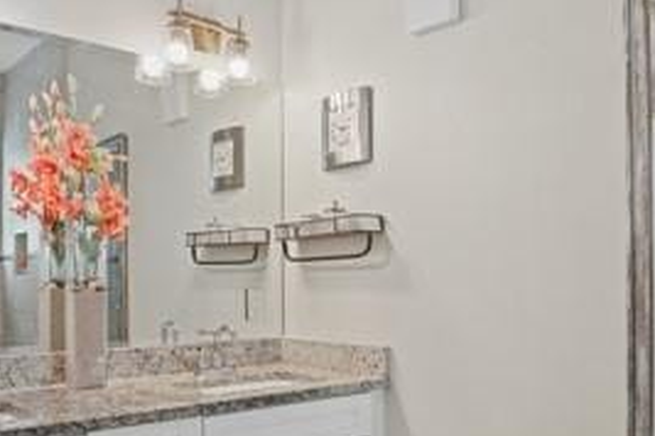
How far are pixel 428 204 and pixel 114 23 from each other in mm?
1266

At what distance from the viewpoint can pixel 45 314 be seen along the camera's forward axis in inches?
93.6

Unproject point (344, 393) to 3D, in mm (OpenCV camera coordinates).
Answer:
(63, 586, 2276)

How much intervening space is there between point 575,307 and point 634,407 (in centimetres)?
31

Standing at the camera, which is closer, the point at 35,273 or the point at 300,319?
the point at 35,273

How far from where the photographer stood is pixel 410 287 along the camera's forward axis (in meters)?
2.34

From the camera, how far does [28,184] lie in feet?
7.75

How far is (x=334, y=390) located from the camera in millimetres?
2251

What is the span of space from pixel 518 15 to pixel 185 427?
4.93ft

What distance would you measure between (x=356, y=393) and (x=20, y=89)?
145cm

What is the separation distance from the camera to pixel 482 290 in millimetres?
2094

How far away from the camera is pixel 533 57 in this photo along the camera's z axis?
200 centimetres

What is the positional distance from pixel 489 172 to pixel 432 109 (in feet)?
1.10

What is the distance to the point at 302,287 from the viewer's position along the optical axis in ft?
9.25

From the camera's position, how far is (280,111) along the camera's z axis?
2.96m

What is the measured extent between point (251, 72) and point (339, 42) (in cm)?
41

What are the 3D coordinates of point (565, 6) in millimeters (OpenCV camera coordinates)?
(666, -584, 1924)

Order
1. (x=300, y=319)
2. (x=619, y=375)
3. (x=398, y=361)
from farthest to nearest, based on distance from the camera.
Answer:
(x=300, y=319) > (x=398, y=361) > (x=619, y=375)

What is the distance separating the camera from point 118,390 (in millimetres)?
2248

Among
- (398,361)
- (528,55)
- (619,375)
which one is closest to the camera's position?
(619,375)

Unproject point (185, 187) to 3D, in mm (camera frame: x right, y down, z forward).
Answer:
(-519, -104, 2746)

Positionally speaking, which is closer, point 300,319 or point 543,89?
point 543,89

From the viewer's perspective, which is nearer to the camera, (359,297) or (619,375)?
(619,375)
